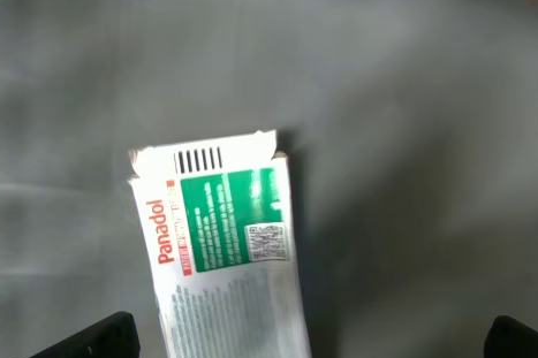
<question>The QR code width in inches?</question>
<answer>0.5 inches</answer>
